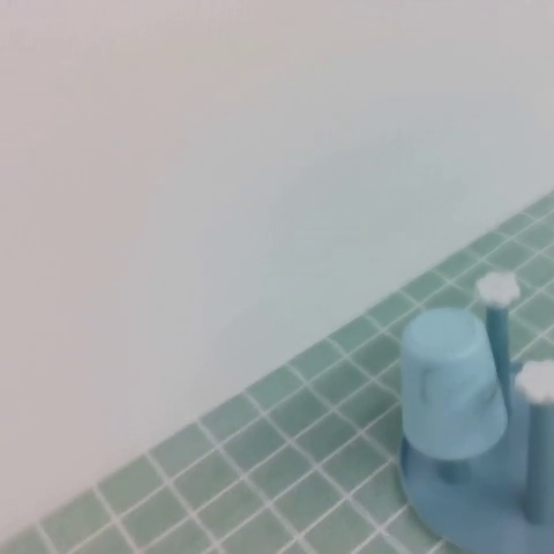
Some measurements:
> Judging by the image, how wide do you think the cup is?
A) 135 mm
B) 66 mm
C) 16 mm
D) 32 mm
B
